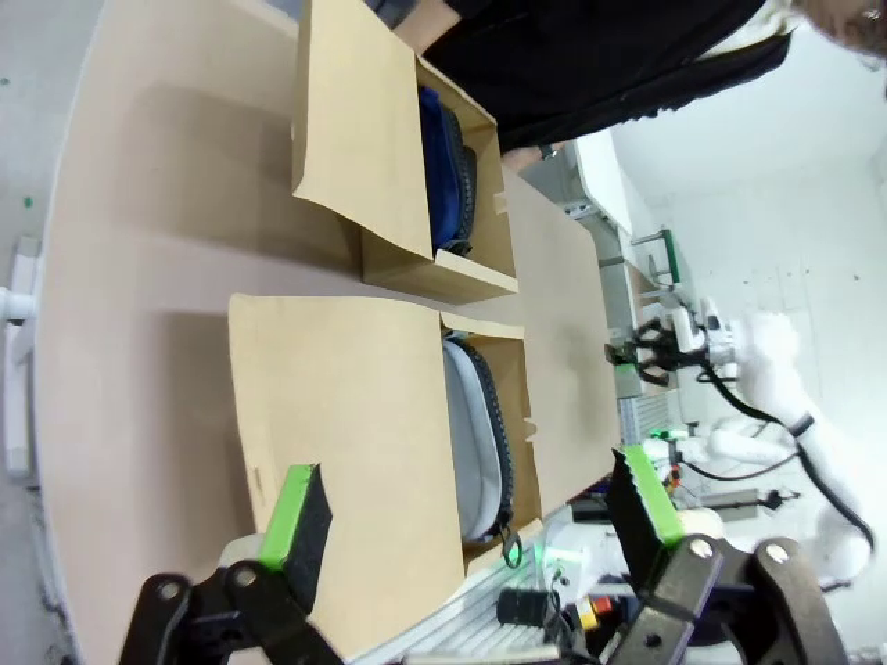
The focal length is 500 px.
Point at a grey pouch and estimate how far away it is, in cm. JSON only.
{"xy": [478, 430], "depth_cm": 48.6}
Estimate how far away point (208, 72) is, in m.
0.36
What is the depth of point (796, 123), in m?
2.25
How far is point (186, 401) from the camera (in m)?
0.32
